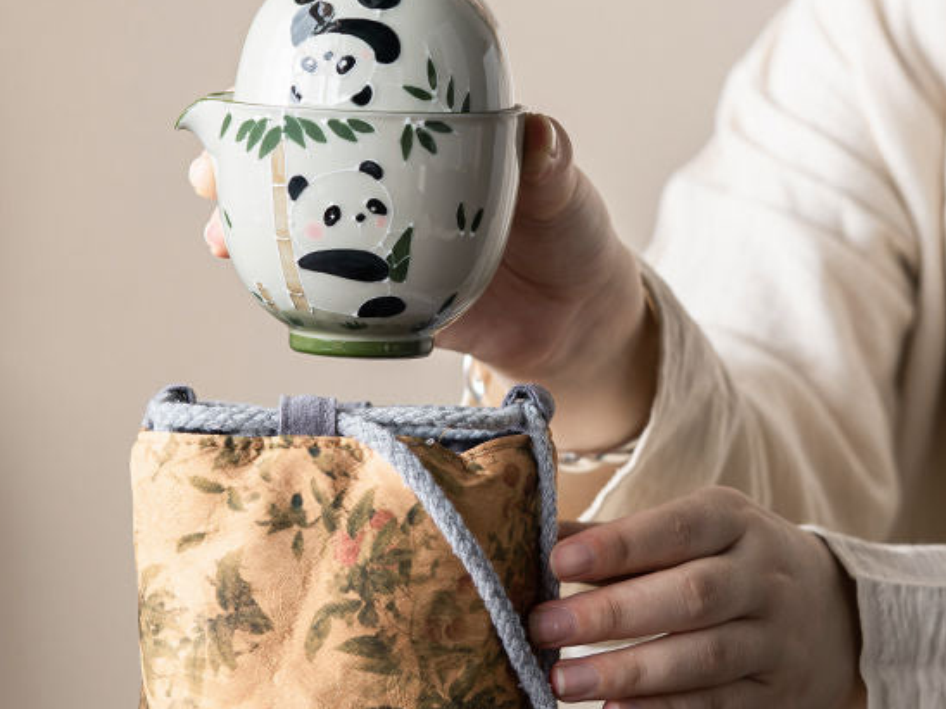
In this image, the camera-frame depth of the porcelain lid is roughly 73.2 centimeters.
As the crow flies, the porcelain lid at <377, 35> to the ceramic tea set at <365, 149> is 3.0 centimeters.
